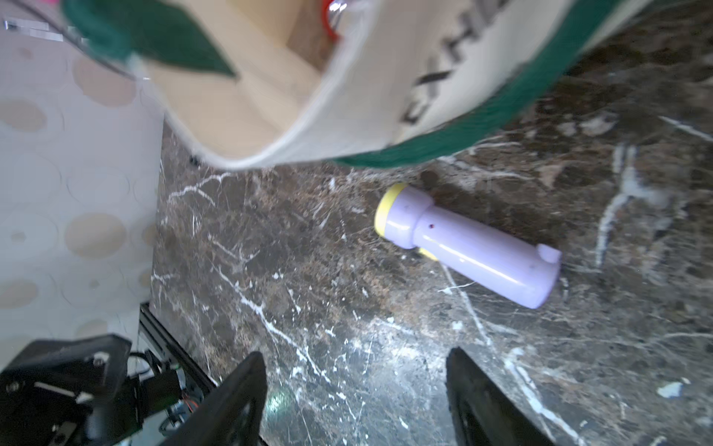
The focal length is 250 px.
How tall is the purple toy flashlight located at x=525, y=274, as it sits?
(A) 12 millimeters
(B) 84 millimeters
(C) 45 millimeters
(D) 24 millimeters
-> C
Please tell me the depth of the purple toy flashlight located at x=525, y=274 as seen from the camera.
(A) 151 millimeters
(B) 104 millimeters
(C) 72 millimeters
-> A
